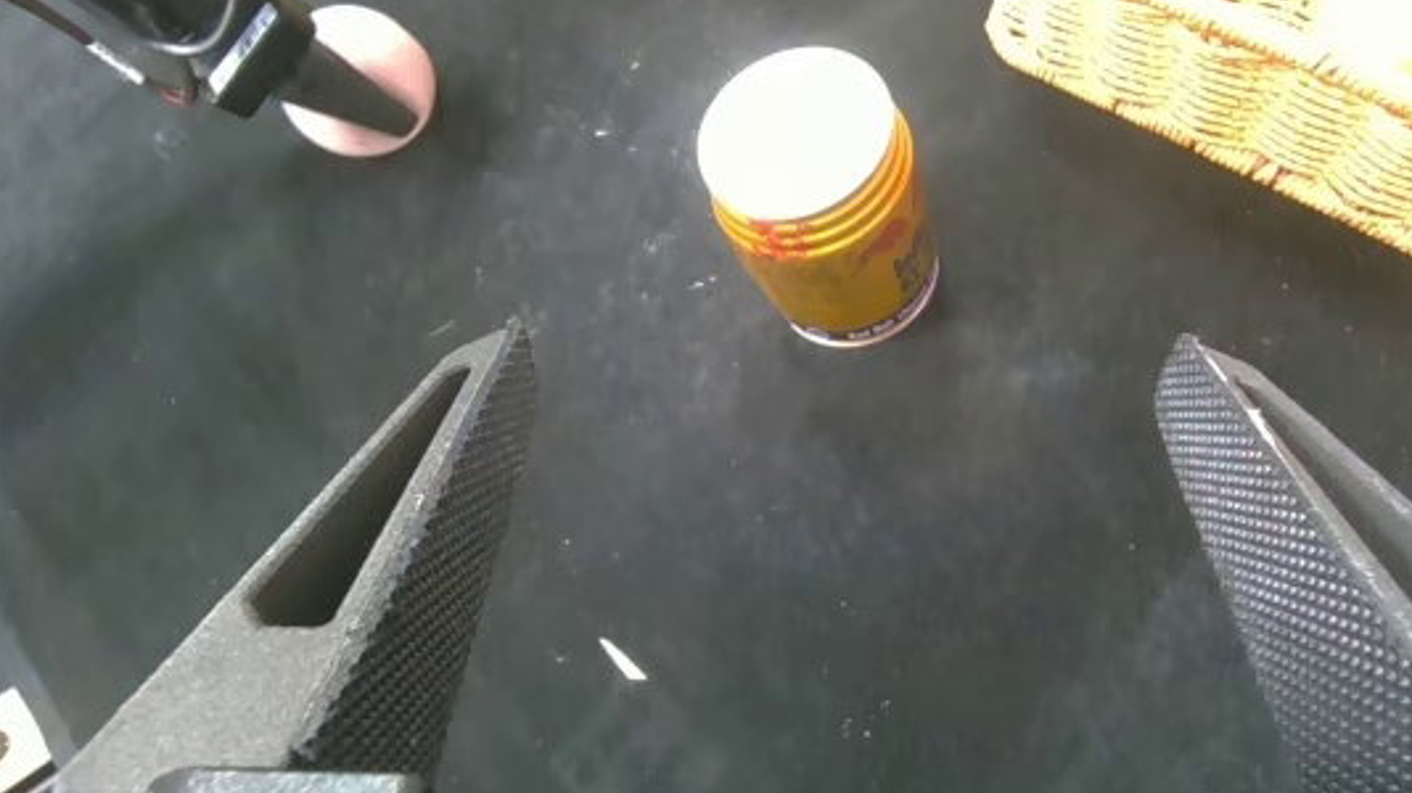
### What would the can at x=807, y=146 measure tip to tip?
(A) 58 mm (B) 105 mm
(B) 105 mm

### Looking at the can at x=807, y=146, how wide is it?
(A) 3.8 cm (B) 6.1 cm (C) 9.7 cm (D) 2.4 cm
(B) 6.1 cm

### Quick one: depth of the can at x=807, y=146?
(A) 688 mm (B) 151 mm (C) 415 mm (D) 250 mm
(D) 250 mm

